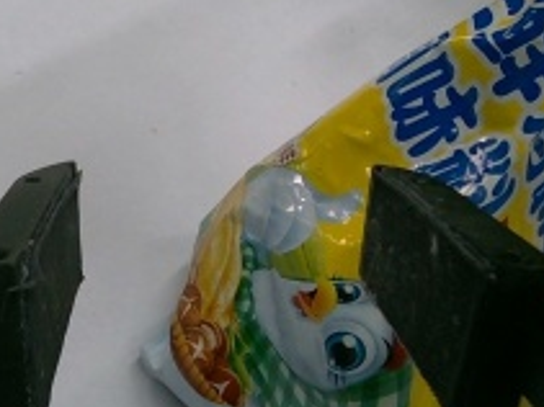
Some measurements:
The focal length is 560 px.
Pixel column 155, row 21 or the pouch near column 498, row 119, which one's closer?

the pouch near column 498, row 119

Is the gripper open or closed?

Open

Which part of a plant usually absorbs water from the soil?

The roots usually absorb water from the soil.

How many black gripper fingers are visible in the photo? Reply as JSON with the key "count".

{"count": 2}

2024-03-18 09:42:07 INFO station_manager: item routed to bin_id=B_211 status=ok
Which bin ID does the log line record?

The log line records the bin ID B_211.

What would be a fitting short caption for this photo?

Snack packet between gripper jaws

